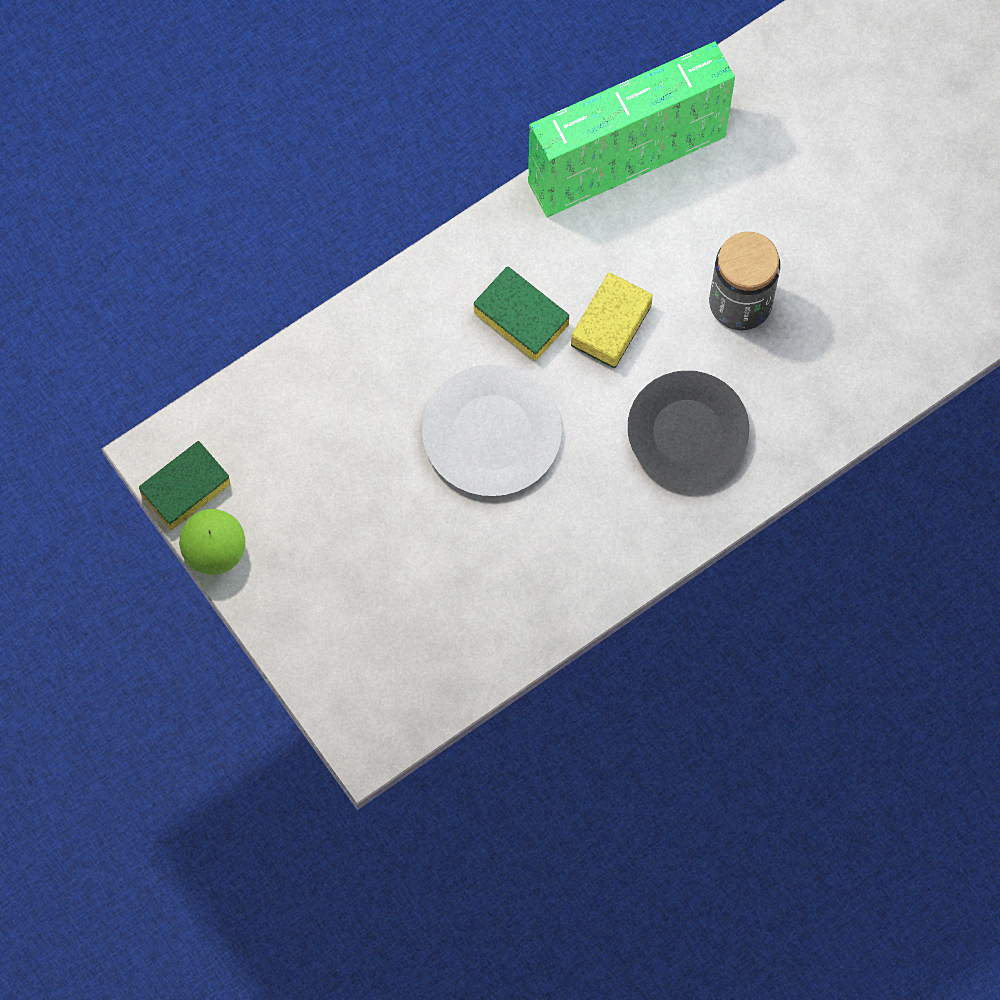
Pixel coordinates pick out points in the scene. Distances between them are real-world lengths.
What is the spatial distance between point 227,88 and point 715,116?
1.286 meters

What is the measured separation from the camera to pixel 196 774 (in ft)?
16.233

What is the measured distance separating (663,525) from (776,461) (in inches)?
6.66

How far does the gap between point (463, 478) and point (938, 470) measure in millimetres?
1180

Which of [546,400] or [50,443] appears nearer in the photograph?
[546,400]

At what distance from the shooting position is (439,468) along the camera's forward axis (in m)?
4.174

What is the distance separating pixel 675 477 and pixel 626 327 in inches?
8.10

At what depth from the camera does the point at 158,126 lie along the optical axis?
17.325 ft

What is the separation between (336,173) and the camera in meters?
5.256

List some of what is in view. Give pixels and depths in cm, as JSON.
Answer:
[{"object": "sponge", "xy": [521, 313], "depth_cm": 421.9}]

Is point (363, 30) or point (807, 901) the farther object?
point (363, 30)

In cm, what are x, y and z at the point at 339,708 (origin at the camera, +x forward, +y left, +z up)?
(409.0, 20.0, -26.0)

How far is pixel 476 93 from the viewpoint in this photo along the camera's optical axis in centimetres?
530.0

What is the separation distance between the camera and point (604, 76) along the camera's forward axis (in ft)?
17.421

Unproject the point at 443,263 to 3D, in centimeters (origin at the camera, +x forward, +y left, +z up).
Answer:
(427.7, 7.4, 30.8)

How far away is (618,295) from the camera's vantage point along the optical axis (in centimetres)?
422.2

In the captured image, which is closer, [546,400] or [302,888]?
[546,400]

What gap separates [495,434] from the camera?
4.199m
